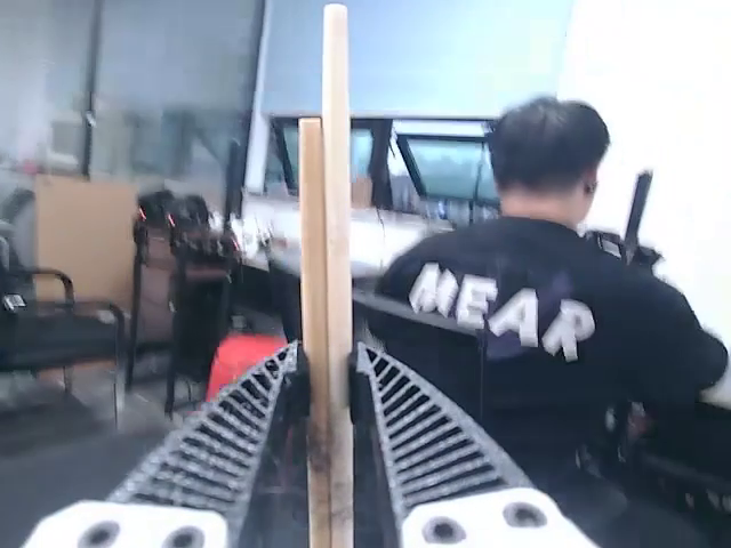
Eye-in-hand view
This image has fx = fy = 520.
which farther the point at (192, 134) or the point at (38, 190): The point at (192, 134)
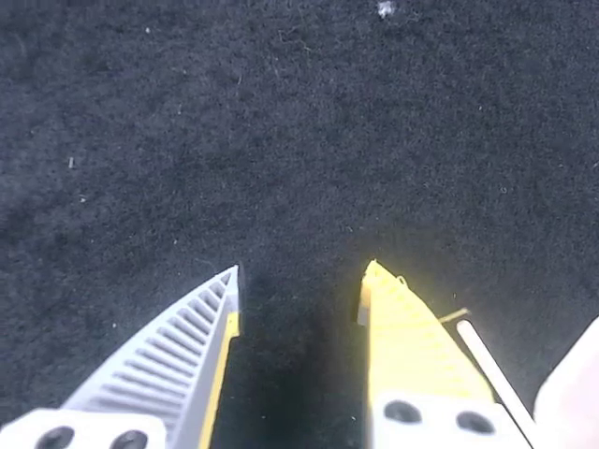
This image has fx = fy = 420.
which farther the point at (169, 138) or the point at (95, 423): The point at (169, 138)
